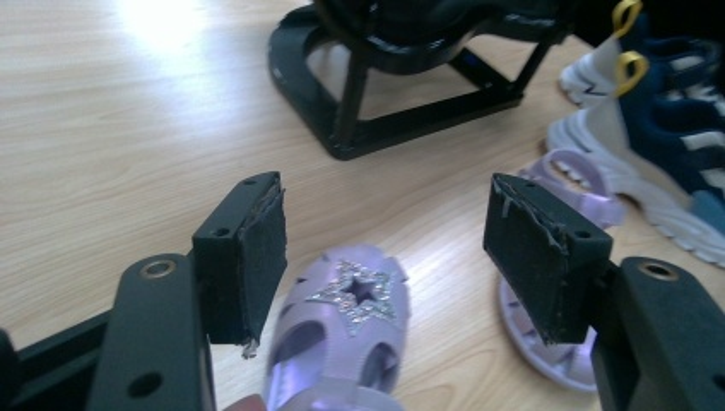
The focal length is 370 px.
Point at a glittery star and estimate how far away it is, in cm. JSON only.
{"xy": [382, 291], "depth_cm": 19.2}
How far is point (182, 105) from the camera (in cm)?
31.4
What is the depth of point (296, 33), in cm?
40.2
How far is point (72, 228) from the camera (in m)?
0.225
